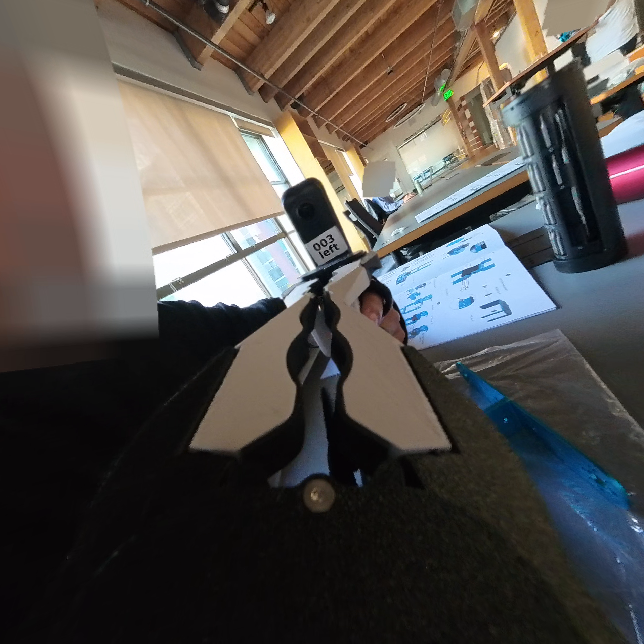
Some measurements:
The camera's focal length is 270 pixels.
Prompt: Is it the bagged blue plate located at column 523, row 418 or the black cylinder located at column 572, row 181 that's closer to the camera?
Response: bagged blue plate

Prompt: From this vantage point, how far off is the spot at pixel column 108, row 520? (Unit: metres) A rough figure will do.
Response: 0.05

Prompt: Between the open instruction booklet located at column 488, row 278 and the bagged blue plate located at column 523, row 418, what's the distance? (Unit: metres) A rough figure will do.
Response: 0.26

Prompt: Am I right that the spot at pixel column 172, row 63 is closer to the camera than the open instruction booklet located at column 488, row 278, or not? Reply YES or NO.
Response: NO

Prompt: How much distance separates the camera from the spot at pixel column 583, row 157? (Unit: metres) A rough figure will do.
Response: 0.24

